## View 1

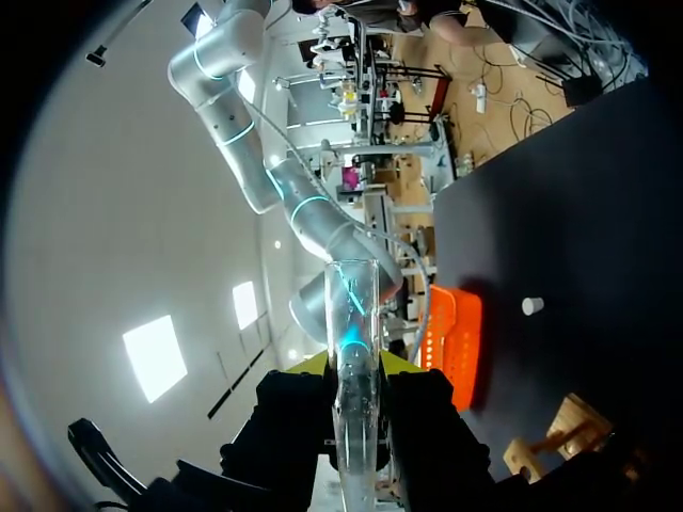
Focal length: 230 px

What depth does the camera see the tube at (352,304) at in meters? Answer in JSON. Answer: {"answer_m": 0.09}
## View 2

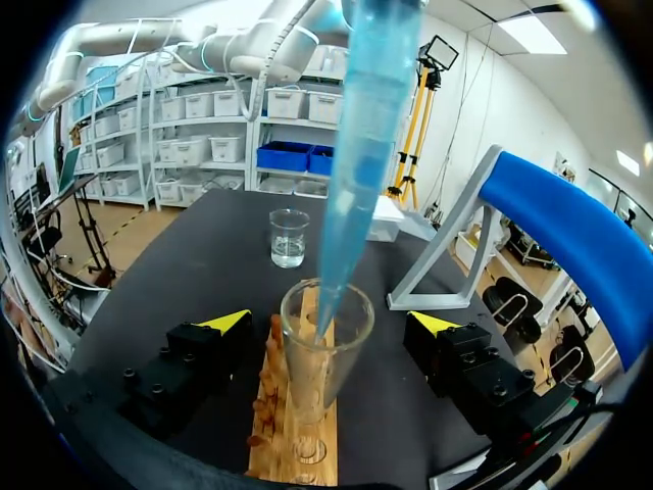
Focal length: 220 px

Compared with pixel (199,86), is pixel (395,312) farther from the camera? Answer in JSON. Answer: {"answer": false}
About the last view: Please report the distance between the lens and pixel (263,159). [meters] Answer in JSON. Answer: {"answer_m": 1.58}
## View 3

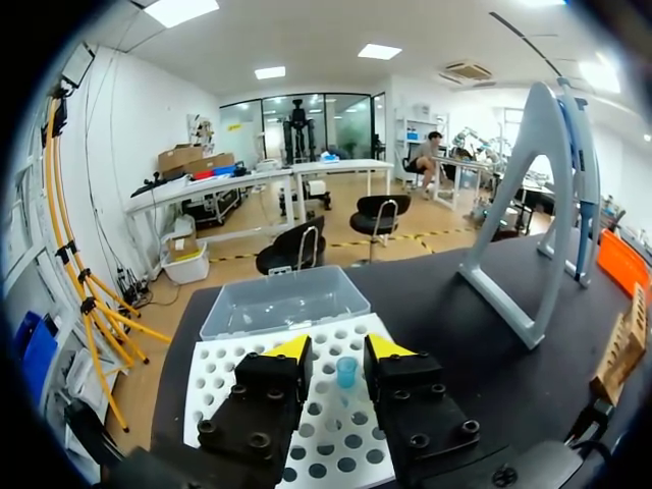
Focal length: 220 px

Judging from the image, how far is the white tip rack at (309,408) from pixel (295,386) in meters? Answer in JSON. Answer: {"answer_m": 0.03}
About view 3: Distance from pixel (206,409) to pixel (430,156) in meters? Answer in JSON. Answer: {"answer_m": 3.74}
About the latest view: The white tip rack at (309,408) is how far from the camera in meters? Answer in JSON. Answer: {"answer_m": 0.09}
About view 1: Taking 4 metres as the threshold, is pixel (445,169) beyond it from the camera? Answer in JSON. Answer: {"answer": false}
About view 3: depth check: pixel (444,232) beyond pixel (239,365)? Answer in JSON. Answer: {"answer": true}
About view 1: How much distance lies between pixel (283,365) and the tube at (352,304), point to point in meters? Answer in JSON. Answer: {"answer_m": 4.45}
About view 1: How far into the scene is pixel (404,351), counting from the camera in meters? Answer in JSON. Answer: {"answer_m": 4.72}
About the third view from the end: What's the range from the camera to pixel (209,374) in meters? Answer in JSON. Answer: {"answer_m": 1.89}
